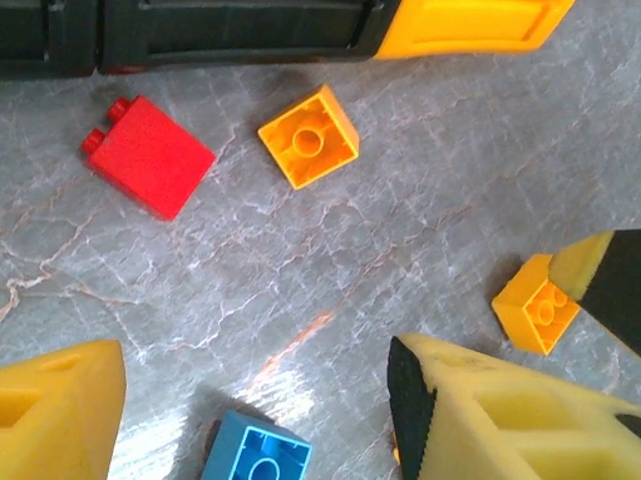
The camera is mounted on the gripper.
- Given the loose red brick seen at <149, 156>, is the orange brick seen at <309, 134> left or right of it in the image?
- right
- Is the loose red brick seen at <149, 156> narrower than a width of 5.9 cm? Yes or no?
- yes
